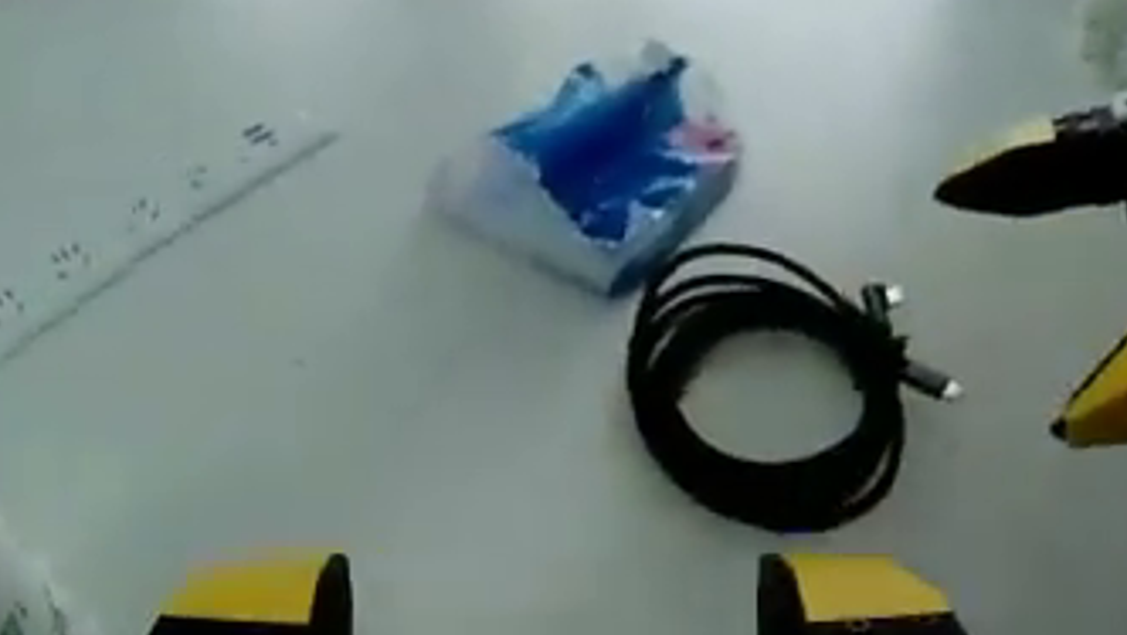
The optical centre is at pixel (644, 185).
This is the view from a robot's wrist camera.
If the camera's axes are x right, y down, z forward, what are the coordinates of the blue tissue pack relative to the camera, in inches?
[0.0, -1.0, 12.4]
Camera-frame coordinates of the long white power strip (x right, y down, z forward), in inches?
[-9.1, 0.7, 11.6]
